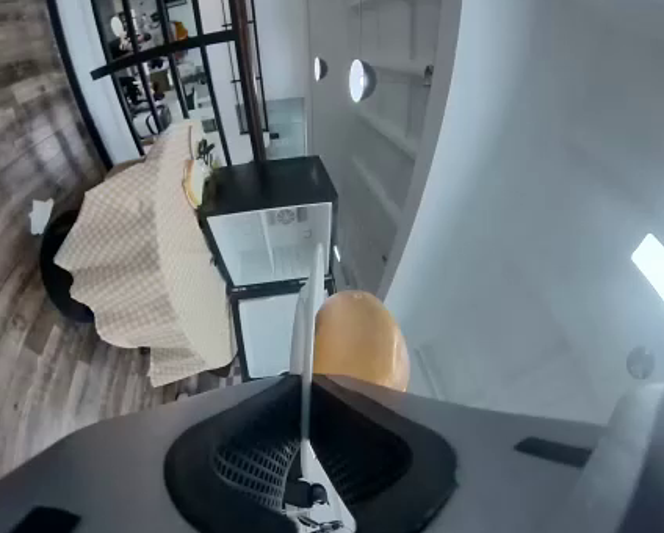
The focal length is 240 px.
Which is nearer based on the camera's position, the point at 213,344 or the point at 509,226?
the point at 213,344

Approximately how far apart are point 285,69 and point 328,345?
619.5cm

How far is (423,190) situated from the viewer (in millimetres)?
1817

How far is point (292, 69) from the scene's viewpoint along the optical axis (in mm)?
4333

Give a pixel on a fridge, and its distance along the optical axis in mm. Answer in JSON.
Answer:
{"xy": [276, 240], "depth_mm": 1126}

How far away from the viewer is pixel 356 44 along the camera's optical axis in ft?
10.834

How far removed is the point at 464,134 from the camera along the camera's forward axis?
4.859 ft

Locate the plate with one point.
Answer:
(310,306)

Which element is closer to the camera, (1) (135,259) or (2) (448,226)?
(1) (135,259)

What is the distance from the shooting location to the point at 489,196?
6.462 ft

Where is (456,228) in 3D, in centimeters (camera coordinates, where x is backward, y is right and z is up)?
(-221.8, 123.0, 36.8)

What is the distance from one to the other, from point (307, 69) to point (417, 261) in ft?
16.381

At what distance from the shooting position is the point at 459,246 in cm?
244.8

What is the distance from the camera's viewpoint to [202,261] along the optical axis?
732mm

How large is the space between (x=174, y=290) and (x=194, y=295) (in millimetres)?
129

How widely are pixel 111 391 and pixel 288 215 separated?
136.0 centimetres

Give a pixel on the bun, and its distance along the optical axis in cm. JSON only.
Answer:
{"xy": [362, 340], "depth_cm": 12.8}

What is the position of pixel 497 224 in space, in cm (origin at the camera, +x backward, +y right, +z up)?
(-227.7, 176.0, 42.3)

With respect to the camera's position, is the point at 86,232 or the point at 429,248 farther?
the point at 429,248

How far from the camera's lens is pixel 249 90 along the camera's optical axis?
99.7 cm
